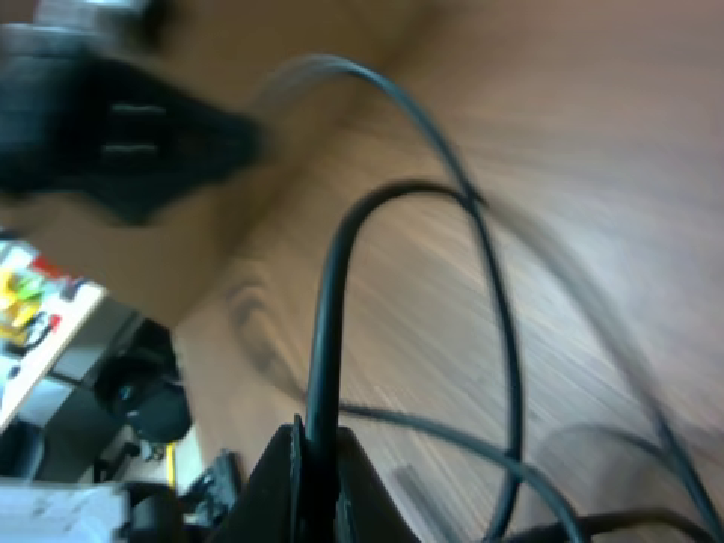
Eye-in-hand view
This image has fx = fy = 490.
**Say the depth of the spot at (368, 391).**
52.1 centimeters

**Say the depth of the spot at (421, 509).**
41.9 centimeters

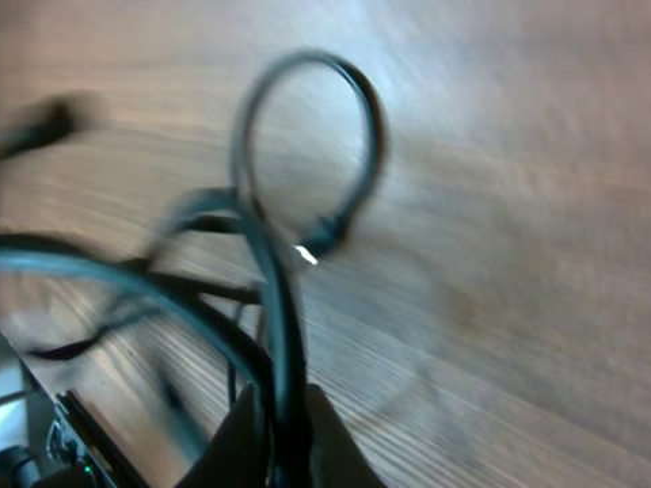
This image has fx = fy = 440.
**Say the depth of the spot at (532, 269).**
18.0 centimeters

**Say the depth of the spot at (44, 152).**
50.8 centimeters

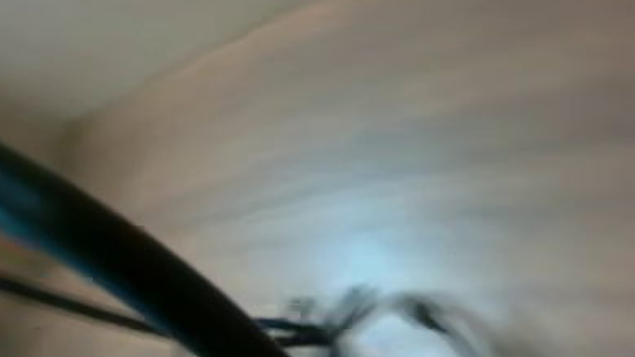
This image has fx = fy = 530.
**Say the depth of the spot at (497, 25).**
41.2 centimeters

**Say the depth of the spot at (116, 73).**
79.4 centimeters

